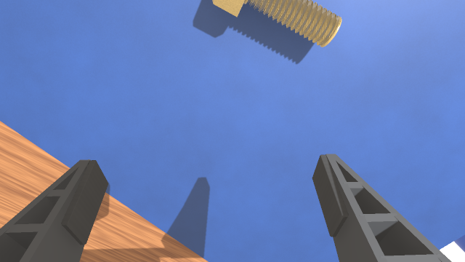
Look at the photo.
Measured against the bolt and the point at (96, 232), the gripper tips sit closer to the bolt.
With respect to the gripper tips, the lateral displacement of the point at (91, 10) is 8.0 cm left.
Looking through the camera, the point at (373, 126) is about 19.9 cm away.
The point at (373, 126) is positioned to the gripper's right.
In the pointing direction, the distance still to close between the jaws and the point at (91, 10) is 11.9 cm.
